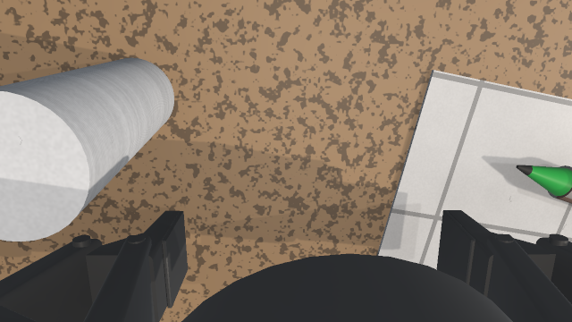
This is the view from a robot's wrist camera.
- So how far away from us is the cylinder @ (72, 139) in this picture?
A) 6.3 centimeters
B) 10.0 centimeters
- A
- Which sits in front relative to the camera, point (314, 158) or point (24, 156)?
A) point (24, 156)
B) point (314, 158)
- A
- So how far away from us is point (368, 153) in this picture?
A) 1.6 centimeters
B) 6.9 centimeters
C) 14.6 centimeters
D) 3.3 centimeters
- C
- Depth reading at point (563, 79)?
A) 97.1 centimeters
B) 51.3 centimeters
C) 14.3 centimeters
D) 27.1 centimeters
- C
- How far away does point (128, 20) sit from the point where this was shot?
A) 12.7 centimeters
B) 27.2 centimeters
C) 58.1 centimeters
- A
